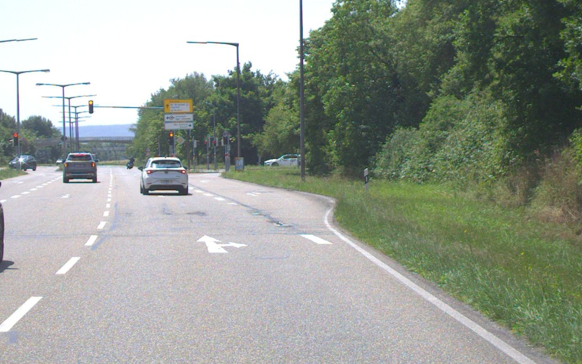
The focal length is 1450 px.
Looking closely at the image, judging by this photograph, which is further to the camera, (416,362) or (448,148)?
(448,148)

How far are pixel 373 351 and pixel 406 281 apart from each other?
5.96 m

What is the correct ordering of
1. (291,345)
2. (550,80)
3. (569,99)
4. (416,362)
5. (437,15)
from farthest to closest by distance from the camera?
(437,15)
(569,99)
(550,80)
(291,345)
(416,362)

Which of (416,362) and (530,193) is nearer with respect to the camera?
(416,362)

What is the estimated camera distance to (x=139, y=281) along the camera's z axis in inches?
667

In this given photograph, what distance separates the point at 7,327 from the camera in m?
12.5

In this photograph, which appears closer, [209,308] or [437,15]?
[209,308]

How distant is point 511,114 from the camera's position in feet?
140

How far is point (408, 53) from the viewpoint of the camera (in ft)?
245

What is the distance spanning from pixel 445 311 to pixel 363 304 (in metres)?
0.99

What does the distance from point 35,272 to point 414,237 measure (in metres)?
6.36

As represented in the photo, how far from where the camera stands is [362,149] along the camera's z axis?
78010 millimetres

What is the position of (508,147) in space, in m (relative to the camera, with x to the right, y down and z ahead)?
(6.81, -1.08, 45.75)

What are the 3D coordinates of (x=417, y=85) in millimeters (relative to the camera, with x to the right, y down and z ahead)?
(6539, -4969, 75454)

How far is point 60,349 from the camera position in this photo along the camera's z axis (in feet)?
36.8

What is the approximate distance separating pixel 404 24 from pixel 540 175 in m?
37.4

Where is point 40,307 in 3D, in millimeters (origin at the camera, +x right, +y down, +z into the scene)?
(-2433, 1213, 14072)

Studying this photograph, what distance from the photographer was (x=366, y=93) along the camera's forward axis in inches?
2991

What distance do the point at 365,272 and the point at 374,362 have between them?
309 inches

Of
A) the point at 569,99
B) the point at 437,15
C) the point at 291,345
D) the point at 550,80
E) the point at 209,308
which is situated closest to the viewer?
the point at 291,345

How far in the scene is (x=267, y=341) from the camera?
1172 centimetres

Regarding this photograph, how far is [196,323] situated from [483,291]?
3195 millimetres

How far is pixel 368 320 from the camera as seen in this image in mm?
13094
